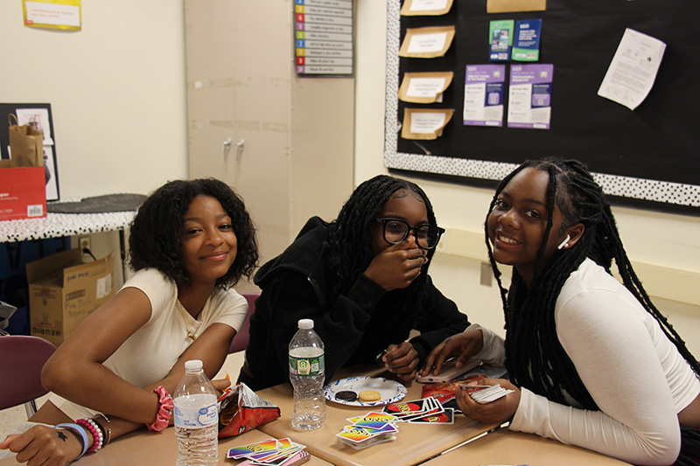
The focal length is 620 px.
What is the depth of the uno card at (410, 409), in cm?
149.4
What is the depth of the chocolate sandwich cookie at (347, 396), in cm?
155.8
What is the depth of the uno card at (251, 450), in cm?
128.0
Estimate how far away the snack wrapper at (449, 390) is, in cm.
160.8
